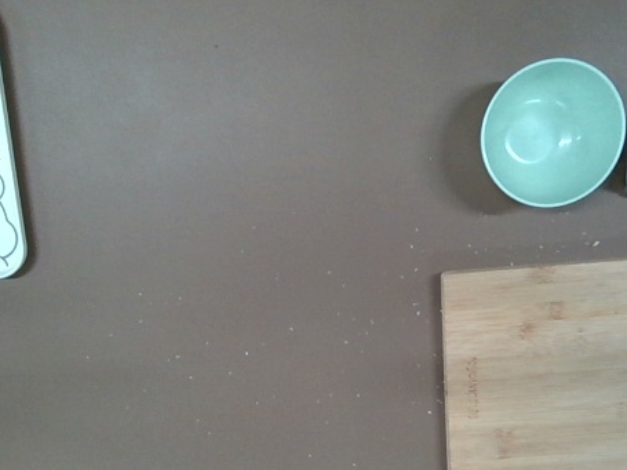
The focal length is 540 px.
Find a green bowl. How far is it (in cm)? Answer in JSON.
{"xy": [553, 128], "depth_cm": 47.7}
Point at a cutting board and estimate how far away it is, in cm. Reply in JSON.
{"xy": [562, 390], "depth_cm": 54.0}
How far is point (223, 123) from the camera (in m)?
0.507
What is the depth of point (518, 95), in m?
0.459
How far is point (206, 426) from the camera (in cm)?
58.8
